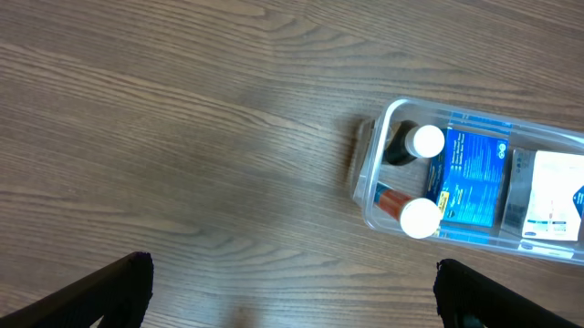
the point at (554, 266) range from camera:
413 mm
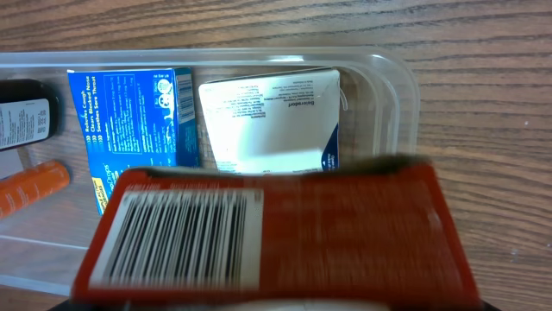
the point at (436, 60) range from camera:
177 mm
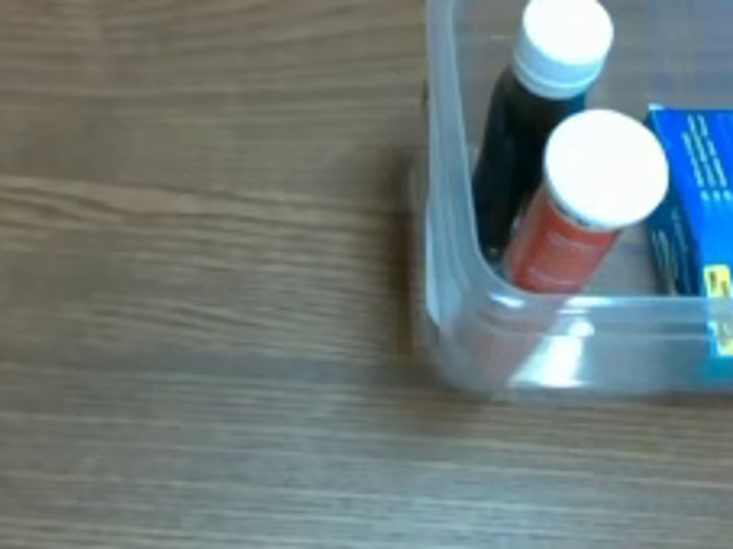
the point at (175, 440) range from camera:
371 mm
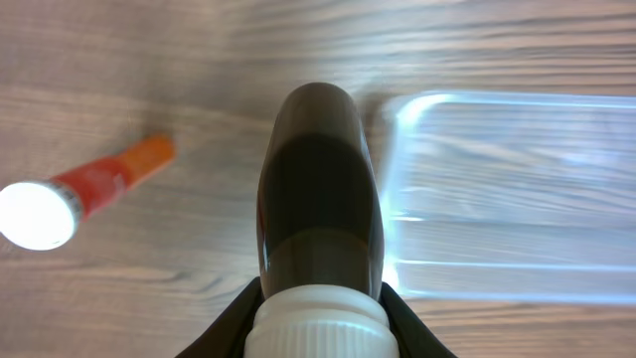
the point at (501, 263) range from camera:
315 mm
